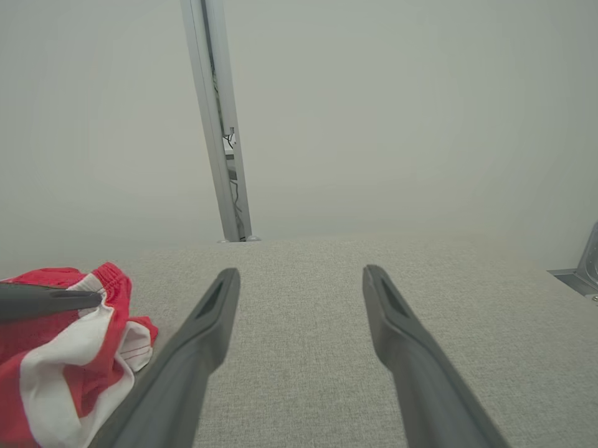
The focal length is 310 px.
Operator: Is it the case that the garment near (42,354) lies farther from the camera than the point at (101,277)? Answer in JSON.
Robot: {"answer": false}
Operator: How much farther into the scene does the point at (134,353) lie than the point at (106,353)? [centimetres] Answer in JSON.
Robot: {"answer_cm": 4.4}
Operator: What is the depth value of the point at (109,326)? [centimetres] Answer in JSON.
Robot: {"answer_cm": 19.4}
Operator: By what amount is the point at (433,135) deeper than the point at (195,353)? [centimetres] Answer in JSON.
Robot: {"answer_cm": 62.2}
Operator: What's the distance from my viewpoint to the point at (172,173)? [centimetres] Answer in JSON.
Robot: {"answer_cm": 69.7}
